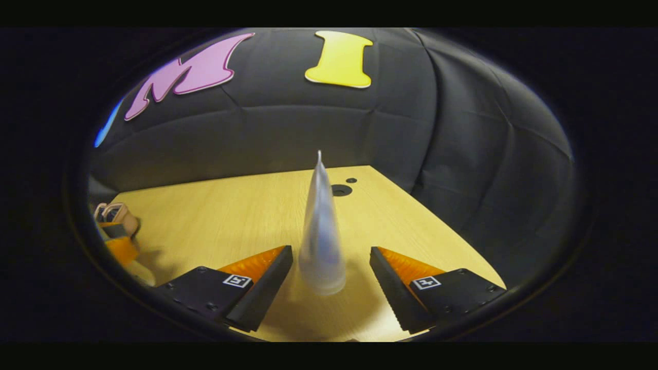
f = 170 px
Q: Which is at a greater distance from the camera, the spot at x=406, y=208 or the table seen at x=220, y=226?
A: Between the table seen at x=220, y=226 and the spot at x=406, y=208, the one that lies farther from the camera is the spot at x=406, y=208.
Q: Give the depth of the spot at x=405, y=243 relative to the camera. Report lengths in metres.
A: The distance between the camera and the spot at x=405, y=243 comes out to 0.203 metres.
Q: I want to know how far the spot at x=380, y=238 is from the camera. Report lengths in metres.
A: In camera coordinates, the spot at x=380, y=238 has a depth of 0.215 metres.
Q: How far does the camera sit from the spot at x=423, y=280 in metres?
A: The distance between the camera and the spot at x=423, y=280 comes out to 0.071 metres.
Q: Which has more distance from the camera: the spot at x=429, y=132 or the spot at x=285, y=306?
A: Of the spot at x=285, y=306 and the spot at x=429, y=132, the more remote from the camera is the spot at x=429, y=132.
Q: Tell me how far into the scene the spot at x=377, y=306 sits, measured from the camera. Report lengths in metres.
A: The spot at x=377, y=306 is at a depth of 0.119 metres.
Q: I want to know how far the spot at x=429, y=132 is from the table seen at x=220, y=226. Report lengths in metres.
A: The direct distance between the spot at x=429, y=132 and the table seen at x=220, y=226 works out to 0.664 metres.
